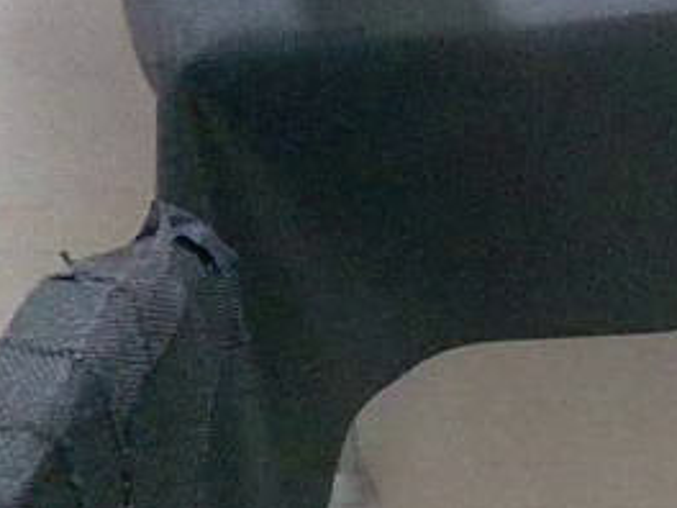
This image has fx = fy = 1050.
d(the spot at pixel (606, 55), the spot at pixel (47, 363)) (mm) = 189
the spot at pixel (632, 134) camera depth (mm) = 259
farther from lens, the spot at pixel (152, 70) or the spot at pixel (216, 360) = spot at pixel (152, 70)
